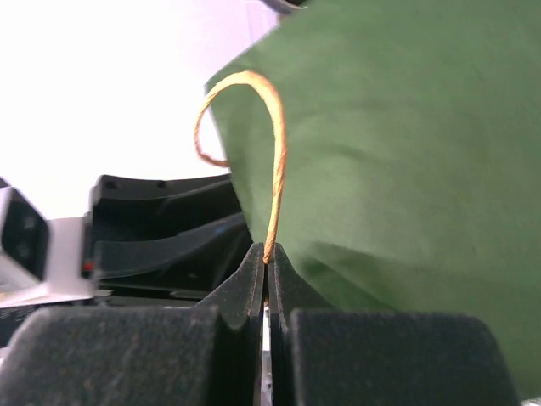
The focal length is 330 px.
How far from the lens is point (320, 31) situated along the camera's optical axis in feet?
0.57

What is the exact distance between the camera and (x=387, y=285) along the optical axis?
0.14 meters

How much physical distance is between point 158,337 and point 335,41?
169mm

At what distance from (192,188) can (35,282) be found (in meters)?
0.10

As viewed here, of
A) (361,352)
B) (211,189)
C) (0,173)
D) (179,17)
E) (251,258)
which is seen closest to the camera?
(361,352)

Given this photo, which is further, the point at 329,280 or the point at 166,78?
the point at 166,78

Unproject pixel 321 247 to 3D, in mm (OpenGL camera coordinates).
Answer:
(23, -20, -151)

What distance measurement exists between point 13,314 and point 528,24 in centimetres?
30.5

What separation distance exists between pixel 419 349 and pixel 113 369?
2.9 cm

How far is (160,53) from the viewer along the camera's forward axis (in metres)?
0.72

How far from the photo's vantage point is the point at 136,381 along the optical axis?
3.0 centimetres

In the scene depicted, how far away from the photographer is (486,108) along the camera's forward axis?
12.7 centimetres

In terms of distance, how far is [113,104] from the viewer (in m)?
0.71

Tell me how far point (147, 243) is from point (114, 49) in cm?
65.1

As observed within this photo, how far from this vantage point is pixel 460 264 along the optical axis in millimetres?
125

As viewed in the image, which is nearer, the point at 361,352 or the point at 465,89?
the point at 361,352

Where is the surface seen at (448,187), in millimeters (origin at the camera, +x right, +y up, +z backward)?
(70, 6, -130)

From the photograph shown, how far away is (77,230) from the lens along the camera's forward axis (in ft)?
0.67

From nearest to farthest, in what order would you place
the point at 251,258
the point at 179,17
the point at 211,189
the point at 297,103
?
the point at 251,258, the point at 297,103, the point at 211,189, the point at 179,17

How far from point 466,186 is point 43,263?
0.695 ft

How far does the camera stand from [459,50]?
0.14 metres

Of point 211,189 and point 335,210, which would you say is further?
point 211,189

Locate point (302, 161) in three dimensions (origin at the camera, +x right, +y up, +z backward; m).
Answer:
(0.016, 0.020, -0.164)
